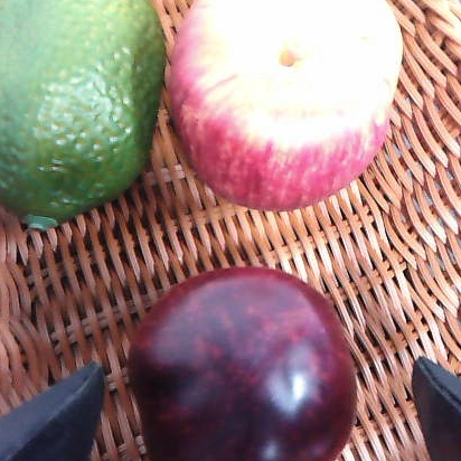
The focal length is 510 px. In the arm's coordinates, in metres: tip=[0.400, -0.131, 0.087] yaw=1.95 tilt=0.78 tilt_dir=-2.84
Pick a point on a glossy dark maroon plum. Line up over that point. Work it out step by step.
Glossy dark maroon plum: pixel (243, 385)
Where the gripper would land: (264, 374)
Offset right in the picture ≈ -0.006 m
Offset up in the picture ≈ -0.004 m
Picture right, in the arm's axes = (cos(yaw), sin(yaw)) = (cos(1.95), sin(1.95)) = (-0.370, 0.929)
Picture up, in the arm's axes = (-sin(yaw), cos(yaw)) = (-0.929, -0.370)
Move = offset right × picture right + offset up × picture up = -0.006 × (-0.370, 0.929) + (-0.004) × (-0.929, -0.370) = (0.006, -0.004) m
Goal = tip + move = (0.400, -0.131) + (0.006, -0.004) = (0.406, -0.135) m
Length of the move = √(0.006² + (-0.004)²) = 0.007 m
Already lined up (within 0.02 m)? 0.007 < 0.02, so yes
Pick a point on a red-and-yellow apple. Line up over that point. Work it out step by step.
Red-and-yellow apple: pixel (284, 90)
Where the gripper would land: (264, 374)
Offset right in the picture ≈ 0.004 m
Offset up in the picture ≈ 0.070 m
Picture right, in the arm's axes = (cos(yaw), sin(yaw)) = (cos(1.95), sin(1.95)) = (-0.370, 0.929)
Picture up, in the arm's axes = (-sin(yaw), cos(yaw)) = (-0.929, -0.370)
Move = offset right × picture right + offset up × picture up = 0.004 × (-0.370, 0.929) + 0.070 × (-0.929, -0.370) = (-0.067, -0.022) m
Goal = tip + move = (0.400, -0.131) + (-0.067, -0.022) = (0.333, -0.153) m
Length of the move = √((-0.067)² + (-0.022)²) = 0.071 m
Already lined up (within 0.02 m)? 0.071 ≥ 0.02, so no
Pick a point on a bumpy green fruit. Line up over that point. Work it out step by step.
Bumpy green fruit: pixel (63, 94)
Where the gripper would land: (264, 374)
Offset right in the picture ≈ -0.056 m
Offset up in the picture ≈ 0.074 m
Picture right, in the arm's axes = (cos(yaw), sin(yaw)) = (cos(1.95), sin(1.95)) = (-0.370, 0.929)
Picture up, in the arm's axes = (-sin(yaw), cos(yaw)) = (-0.929, -0.370)
Move = offset right × picture right + offset up × picture up = -0.056 × (-0.370, 0.929) + 0.074 × (-0.929, -0.370) = (-0.048, -0.079) m
Goal = tip + move = (0.400, -0.131) + (-0.048, -0.079) = (0.352, -0.210) m
Length of the move = √((-0.048)² + (-0.079)²) = 0.092 m
Already lined up (within 0.02 m)? 0.092 ≥ 0.02, so no
